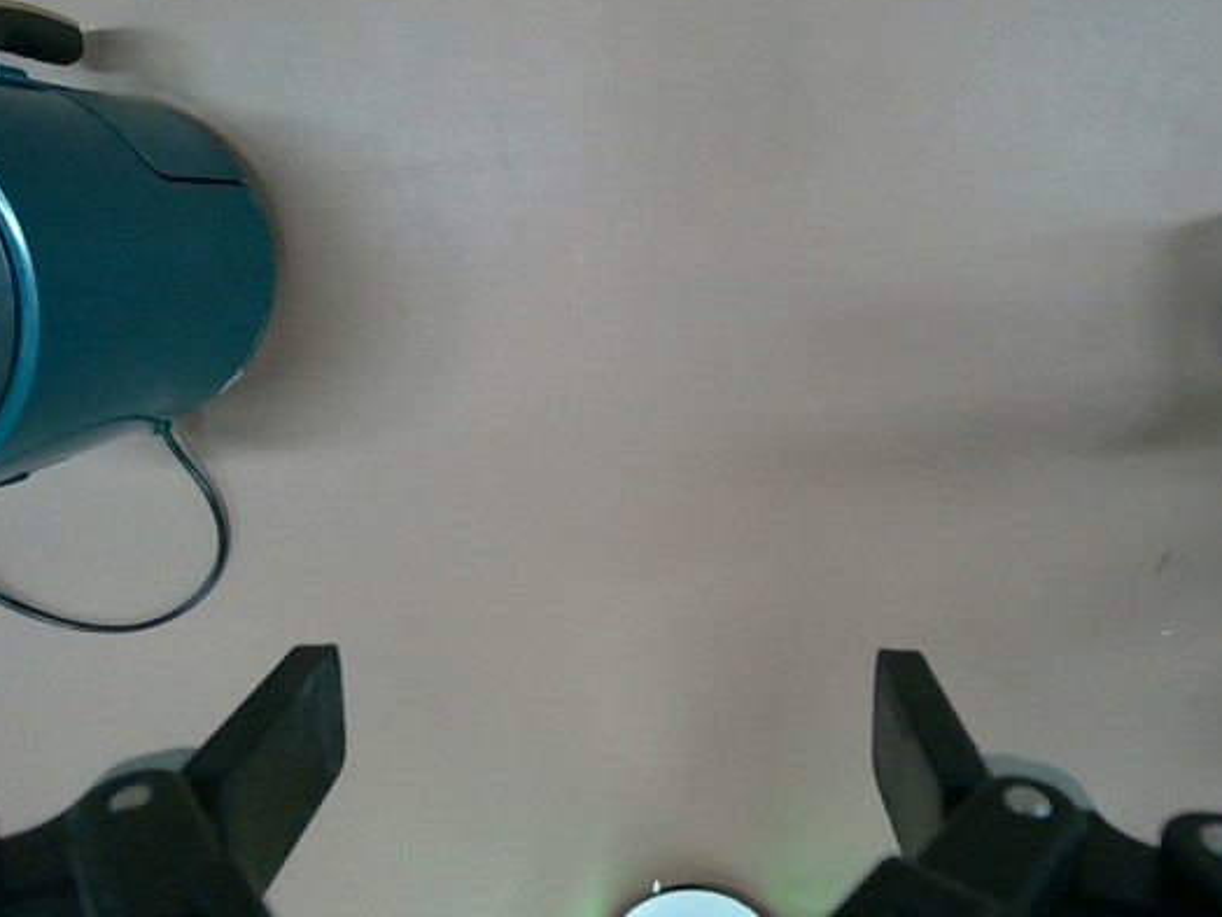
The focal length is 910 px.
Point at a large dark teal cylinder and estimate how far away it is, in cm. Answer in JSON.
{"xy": [94, 253], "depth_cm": 44.2}
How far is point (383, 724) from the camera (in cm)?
71.1
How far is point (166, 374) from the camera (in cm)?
53.6
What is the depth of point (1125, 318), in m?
0.66
